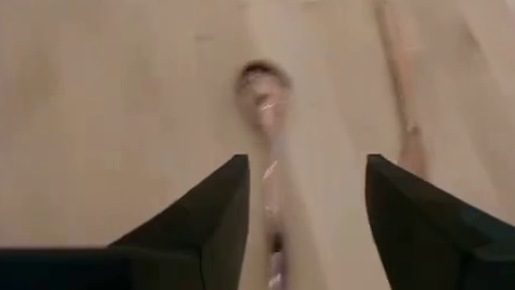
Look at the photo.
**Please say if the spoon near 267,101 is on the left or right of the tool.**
Hmm, left.

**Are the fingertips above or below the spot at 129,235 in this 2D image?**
In the 2D image, the fingertips are above the spot at 129,235.

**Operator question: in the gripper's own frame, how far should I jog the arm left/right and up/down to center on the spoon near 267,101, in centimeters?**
Move the gripper 1.3 cm to the left and 3.7 cm down.

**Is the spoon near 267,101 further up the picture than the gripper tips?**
Yes.

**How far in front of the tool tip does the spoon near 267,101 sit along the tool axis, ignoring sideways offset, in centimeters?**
Estimated 15.4 cm.

